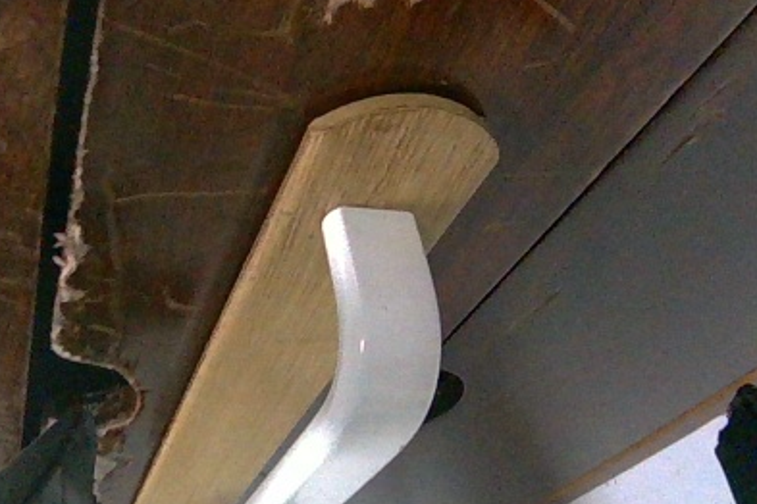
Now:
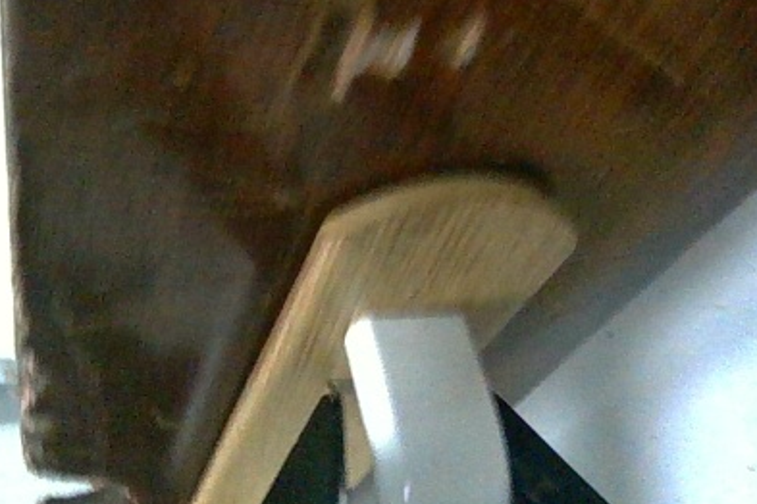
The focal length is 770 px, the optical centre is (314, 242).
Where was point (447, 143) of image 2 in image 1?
moved
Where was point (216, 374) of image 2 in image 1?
moved
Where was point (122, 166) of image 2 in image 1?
moved
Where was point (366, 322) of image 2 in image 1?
moved
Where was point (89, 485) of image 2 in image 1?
moved
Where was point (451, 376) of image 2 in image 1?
moved
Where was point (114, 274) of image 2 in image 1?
moved
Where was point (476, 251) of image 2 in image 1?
moved
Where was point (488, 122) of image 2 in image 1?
moved
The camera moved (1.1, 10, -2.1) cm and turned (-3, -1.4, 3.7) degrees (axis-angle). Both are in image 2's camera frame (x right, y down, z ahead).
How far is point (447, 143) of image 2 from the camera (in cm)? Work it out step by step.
In image 1: it moved, so can't triangulate
Depth ≈ 6.8 cm
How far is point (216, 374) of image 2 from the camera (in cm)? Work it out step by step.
In image 1: it moved, so can't triangulate
Depth ≈ 9.6 cm
